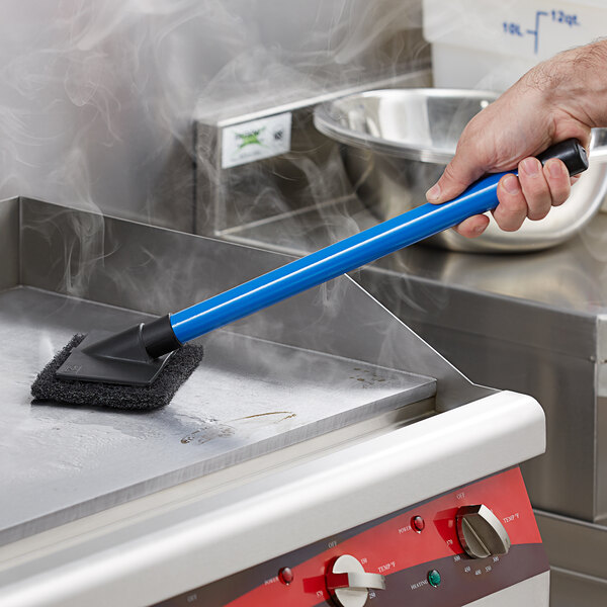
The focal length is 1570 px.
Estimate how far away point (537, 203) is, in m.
1.252
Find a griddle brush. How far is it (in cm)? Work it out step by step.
Location: (173, 362)
Edge pixels: (39, 399), (582, 148)
Size in the image = √((582 - 39)² + (399 - 148)²) = 598 px
Physical size ≈ 46.8 cm
Distance = focal length · physical size / size in the image = 1570 · 46.8 / 598 = 122.9 cm
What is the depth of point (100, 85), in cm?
160.4
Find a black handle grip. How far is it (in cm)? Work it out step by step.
Location: (567, 155)
Edge pixels: (543, 151), (587, 160)
Size in the image = √((587 - 543)² + (160 - 151)²) = 45 px
Physical size ≈ 3.5 cm
Distance = focal length · physical size / size in the image = 1570 · 3.5 / 45 = 122.1 cm
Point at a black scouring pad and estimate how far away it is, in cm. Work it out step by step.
Location: (114, 389)
Edge pixels: (31, 389), (191, 373)
Size in the image = √((191 - 31)² + (389 - 373)²) = 161 px
Physical size ≈ 12.6 cm
Distance = focal length · physical size / size in the image = 1570 · 12.6 / 161 = 122.9 cm
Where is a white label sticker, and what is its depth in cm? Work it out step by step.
Location: (256, 140)
Edge pixels: (222, 154), (290, 125)
Size in the image = √((290 - 222)² + (154 - 125)²) = 74 px
Physical size ≈ 8.4 cm
Distance = focal length · physical size / size in the image = 1570 · 8.4 / 74 = 178.2 cm
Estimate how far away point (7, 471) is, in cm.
110.4
